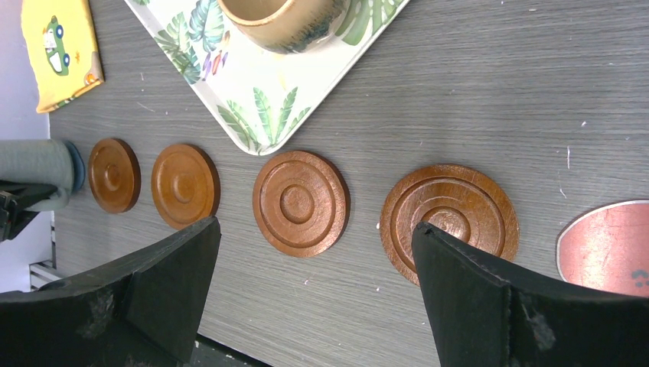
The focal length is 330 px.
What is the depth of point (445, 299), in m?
0.110
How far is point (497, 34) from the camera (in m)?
0.251
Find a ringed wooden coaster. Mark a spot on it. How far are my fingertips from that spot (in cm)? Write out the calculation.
Where the fingertips would meet: at (313, 227), depth ≈ 14.9 cm
Ringed wooden coaster: at (447, 195), depth ≈ 27.1 cm
Forward = object depth - fingertip depth = 27.1 - 14.9 = 12.2 cm
Right of the fingertips ≈ 10.7 cm
Down from the fingertips ≈ -1.2 cm
Distance = √(forward² + right² + down²) = √(12.2² + 10.7² + (-1.2)²) = 16.3 cm
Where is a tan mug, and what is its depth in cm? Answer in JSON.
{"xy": [289, 26], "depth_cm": 23.8}
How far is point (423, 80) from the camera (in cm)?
27.9
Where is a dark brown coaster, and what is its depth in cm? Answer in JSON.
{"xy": [185, 185], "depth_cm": 41.0}
